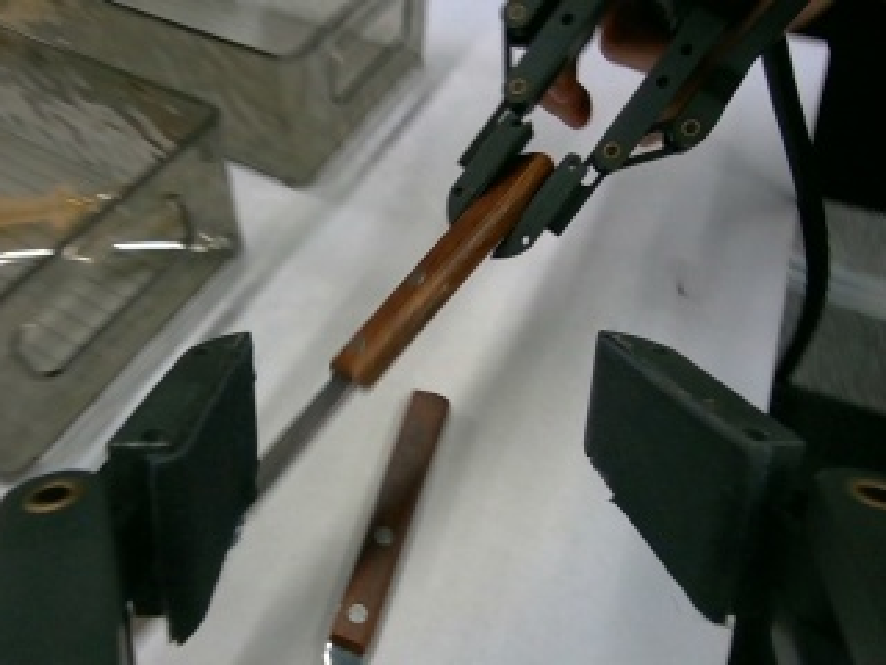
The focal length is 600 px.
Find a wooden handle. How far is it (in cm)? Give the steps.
Location: (485, 225)
Edge pixels: (428, 252), (460, 282)
Size in the image = sqrt((460 - 428)^2 + (282 - 252)^2) = 44 px
Actual size: about 1.3 cm
Distance = focal length * actual size / size in the image = 600 * 1.3 / 44 = 17.7 cm
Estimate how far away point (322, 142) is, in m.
0.317
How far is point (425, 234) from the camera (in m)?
0.307
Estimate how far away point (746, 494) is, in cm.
6.7
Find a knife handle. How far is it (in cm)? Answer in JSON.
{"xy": [358, 616], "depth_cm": 19.5}
